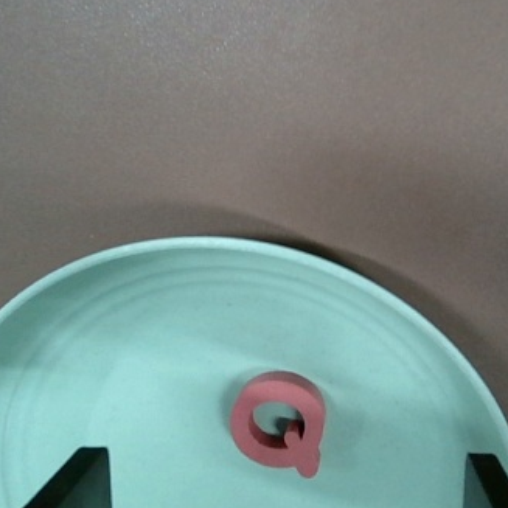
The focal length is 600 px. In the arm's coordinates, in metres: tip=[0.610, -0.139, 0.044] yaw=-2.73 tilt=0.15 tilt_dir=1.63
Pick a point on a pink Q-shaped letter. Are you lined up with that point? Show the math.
Pink Q-shaped letter: at (281, 424)
Going straight down, the gripper lands at: (301, 413)
Gap right in the picture ~ -0.008 m
Gap up in the picture ~ -0.008 m
Picture right, in the arm's axes = (cos(yaw), sin(yaw)) = (cos(-2.73), sin(-2.73)) = (-0.916, -0.400)
Picture up, in the arm's axes = (-sin(yaw), cos(yaw)) = (0.400, -0.916)
Move = gap right * picture right + gap up * picture up = -0.008 * (-0.916, -0.400) + (-0.008) * (0.400, -0.916) = (0.004, 0.011) m
Goal = tip + move = (0.610, -0.139) + (0.004, 0.011) = (0.614, -0.128) m
Length of the move = sqrt(0.004**2 + 0.011**2) = 0.012 m
Lined up (within 0.02 m)? 0.012 < 0.02, so yes
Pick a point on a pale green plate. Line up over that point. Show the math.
Pale green plate: at (59, 359)
Going straight down, the gripper lands at: (301, 413)
Gap right in the picture ~ -0.083 m
Gap up in the picture ~ 0.017 m
Picture right, in the arm's axes = (cos(yaw), sin(yaw)) = (cos(-2.73), sin(-2.73)) = (-0.916, -0.400)
Picture up, in the arm's axes = (-sin(yaw), cos(yaw)) = (0.400, -0.916)
Move = gap right * picture right + gap up * picture up = -0.083 * (-0.916, -0.400) + 0.017 * (0.400, -0.916) = (0.083, 0.018) m
Goal = tip + move = (0.610, -0.139) + (0.083, 0.018) = (0.693, -0.121) m
Length of the move = sqrt(0.083**2 + 0.018**2) = 0.085 m
Lined up already (within 0.02 m)? 0.085 >= 0.02, so no
